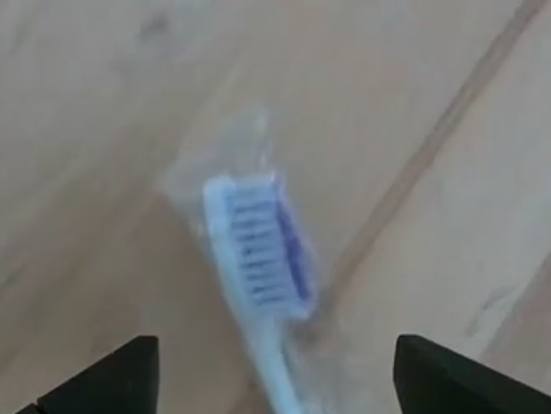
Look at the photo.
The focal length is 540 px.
* **the blue-bristled toothbrush located at (256, 239) lateral offset from jaws:** left 0.004 m
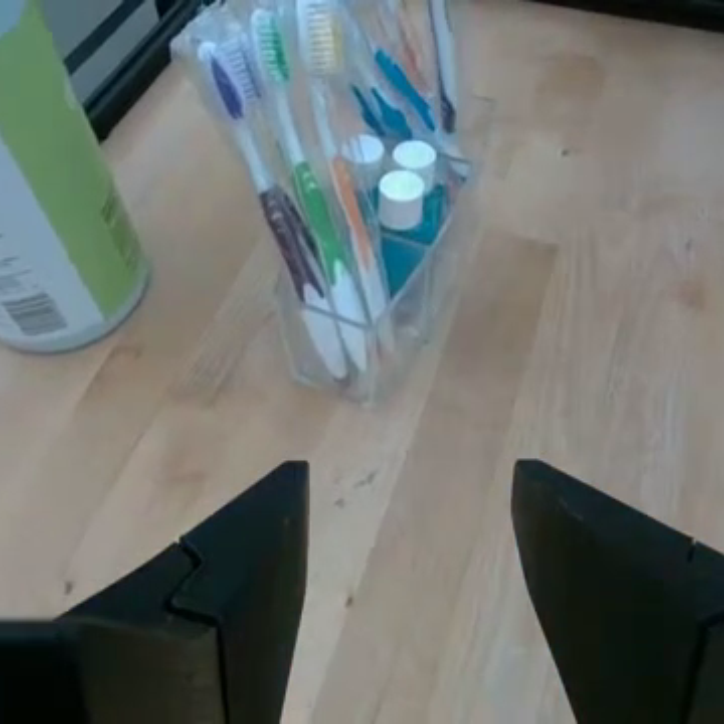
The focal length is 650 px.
* **the toothbrush located at (224, 59) lateral offset from jaws:** left 0.058 m
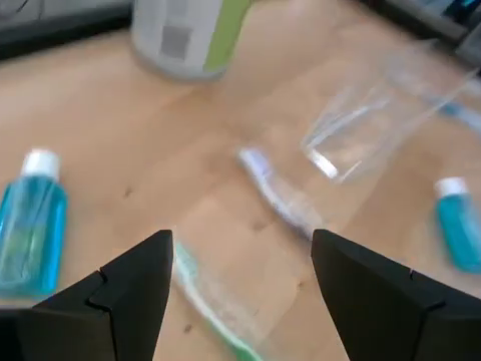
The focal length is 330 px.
* **the white cap located at (42, 159) lateral offset from jaws:** left 0.117 m
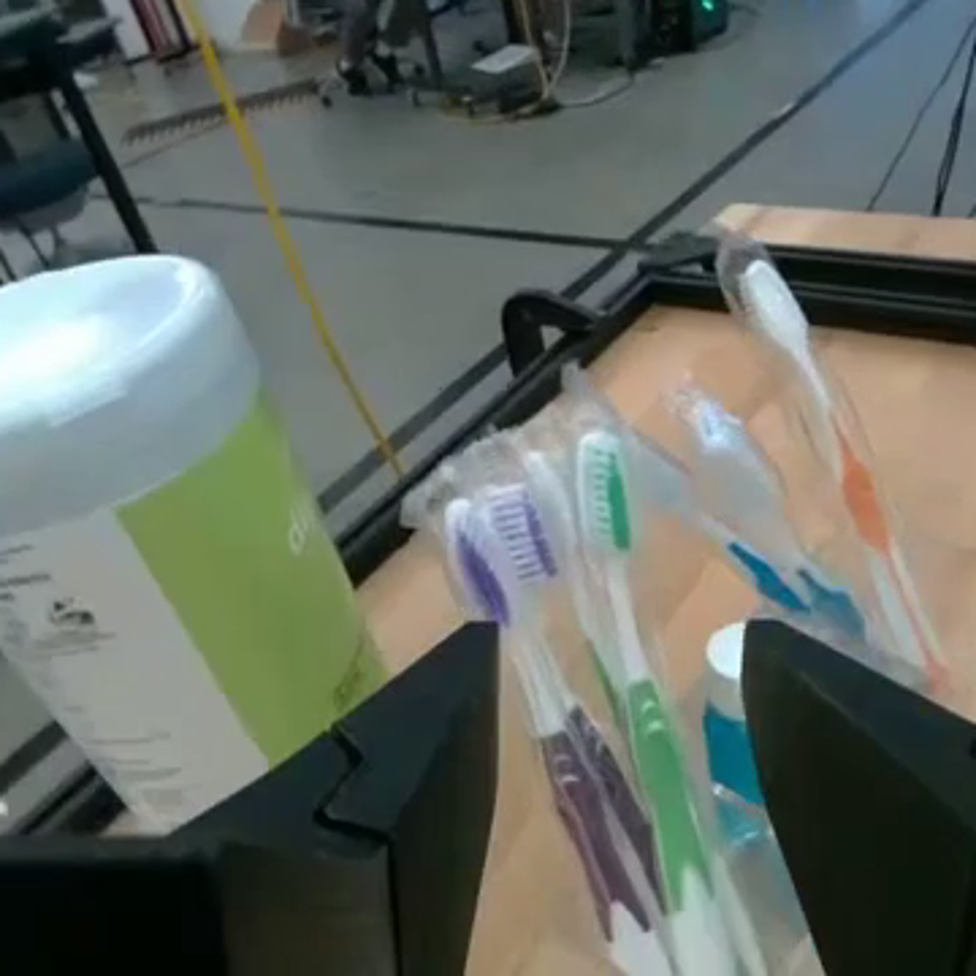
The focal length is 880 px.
* **the purple-bristled toothbrush located at (483, 554) lateral offset from jaws:** left 0.022 m
